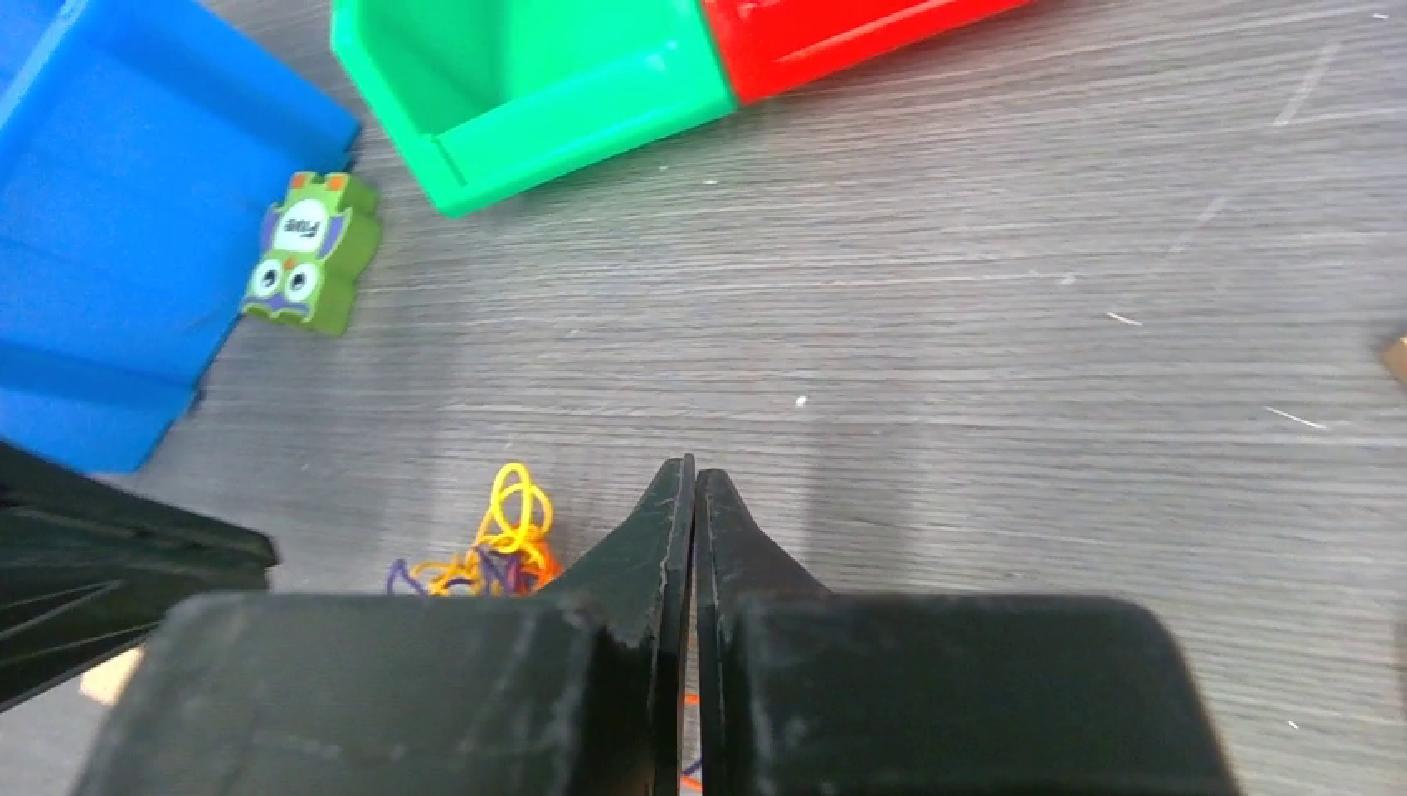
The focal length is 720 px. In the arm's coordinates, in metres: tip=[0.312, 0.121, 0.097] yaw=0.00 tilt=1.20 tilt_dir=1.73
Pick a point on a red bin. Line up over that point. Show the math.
Red bin: at (788, 40)
Spot straight below the gripper: (800, 524)
Offset right in the picture ≈ 0.013 m
Offset up in the picture ≈ 0.142 m
Picture right, in the arm's axes = (cos(yaw), sin(yaw)) = (cos(0.00), sin(0.00)) = (1.000, 0.000)
Picture up, in the arm's axes = (-sin(yaw), cos(yaw)) = (0.000, 1.000)
Move = offset right × picture right + offset up × picture up = 0.013 × (1.000, 0.000) + 0.142 × (0.000, 1.000) = (0.013, 0.142) m
New position = tip + move = (0.312, 0.121) + (0.013, 0.142) = (0.325, 0.263) m
Length of the move = √(0.013² + 0.142²) = 0.143 m
Lined up already (within 0.02 m)? 0.143 ≥ 0.02, so no
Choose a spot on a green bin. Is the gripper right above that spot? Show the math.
Green bin: at (525, 67)
Spot straight below the gripper: (800, 524)
Offset right in the picture ≈ -0.113 m
Offset up in the picture ≈ 0.201 m
Picture right, in the arm's axes = (cos(yaw), sin(yaw)) = (cos(0.00), sin(0.00)) = (1.000, 0.000)
Picture up, in the arm's axes = (-sin(yaw), cos(yaw)) = (0.000, 1.000)
Move = offset right × picture right + offset up × picture up = -0.113 × (1.000, 0.000) + 0.201 × (0.000, 1.000) = (-0.113, 0.201) m
New position = tip + move = (0.312, 0.121) + (-0.113, 0.201) = (0.199, 0.322) m
Length of the move = √((-0.113)² + 0.201²) = 0.231 m
Lined up (within 0.02 m)? 0.231 ≥ 0.02, so no
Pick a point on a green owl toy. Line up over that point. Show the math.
Green owl toy: at (319, 239)
Spot straight below the gripper: (800, 524)
Offset right in the picture ≈ -0.204 m
Offset up in the picture ≈ 0.129 m
Picture right, in the arm's axes = (cos(yaw), sin(yaw)) = (cos(0.00), sin(0.00)) = (1.000, 0.000)
Picture up, in the arm's axes = (-sin(yaw), cos(yaw)) = (0.000, 1.000)
Move = offset right × picture right + offset up × picture up = -0.204 × (1.000, 0.000) + 0.129 × (0.000, 1.000) = (-0.204, 0.129) m
New position = tip + move = (0.312, 0.121) + (-0.204, 0.129) = (0.108, 0.250) m
Length of the move = √((-0.204)² + 0.129²) = 0.241 m
Lined up already (within 0.02 m)? 0.241 ≥ 0.02, so no
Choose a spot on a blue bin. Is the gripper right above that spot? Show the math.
Blue bin: at (163, 125)
Spot straight below the gripper: (800, 524)
Offset right in the picture ≈ -0.229 m
Offset up in the picture ≈ 0.156 m
Picture right, in the arm's axes = (cos(yaw), sin(yaw)) = (cos(0.00), sin(0.00)) = (1.000, 0.000)
Picture up, in the arm's axes = (-sin(yaw), cos(yaw)) = (0.000, 1.000)
Move = offset right × picture right + offset up × picture up = -0.229 × (1.000, 0.000) + 0.156 × (0.000, 1.000) = (-0.229, 0.156) m
New position = tip + move = (0.312, 0.121) + (-0.229, 0.156) = (0.083, 0.277) m
Length of the move = √((-0.229)² + 0.156²) = 0.277 m
Lined up (within 0.02 m)? 0.277 ≥ 0.02, so no
